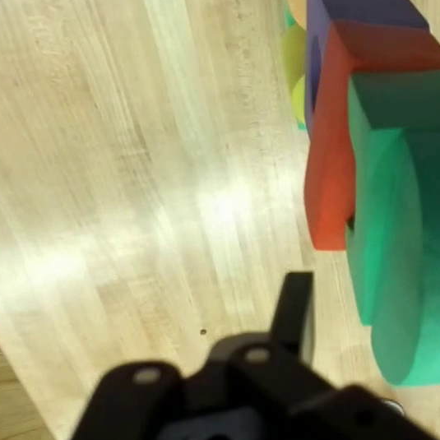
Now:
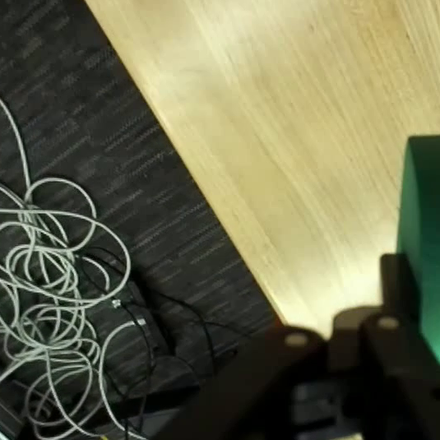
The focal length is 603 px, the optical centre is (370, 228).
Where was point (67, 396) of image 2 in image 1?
out of view
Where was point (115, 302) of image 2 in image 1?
out of view
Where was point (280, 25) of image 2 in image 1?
out of view
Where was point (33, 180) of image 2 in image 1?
out of view
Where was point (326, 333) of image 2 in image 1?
[9, 309]
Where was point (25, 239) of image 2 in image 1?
out of view
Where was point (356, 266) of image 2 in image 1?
[39, 259]
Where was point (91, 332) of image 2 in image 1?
out of view
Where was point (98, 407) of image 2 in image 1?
out of view
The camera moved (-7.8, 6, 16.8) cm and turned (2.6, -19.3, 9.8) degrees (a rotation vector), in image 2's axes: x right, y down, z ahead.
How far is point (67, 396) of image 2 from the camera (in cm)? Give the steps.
In image 1: out of view, so can't triangulate
Estimated depth ≈ 177.8 cm
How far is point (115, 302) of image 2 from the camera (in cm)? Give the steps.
In image 1: out of view, so can't triangulate
Estimated depth ≈ 163.5 cm
